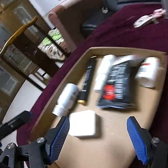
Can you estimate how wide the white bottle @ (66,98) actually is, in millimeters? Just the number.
38
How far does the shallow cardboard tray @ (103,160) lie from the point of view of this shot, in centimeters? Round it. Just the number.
15
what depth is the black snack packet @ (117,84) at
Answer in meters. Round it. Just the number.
0.18
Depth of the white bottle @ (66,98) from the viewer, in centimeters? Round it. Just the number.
23
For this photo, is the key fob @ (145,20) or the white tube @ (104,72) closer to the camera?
white tube
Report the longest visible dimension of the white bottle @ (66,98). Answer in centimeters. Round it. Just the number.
8
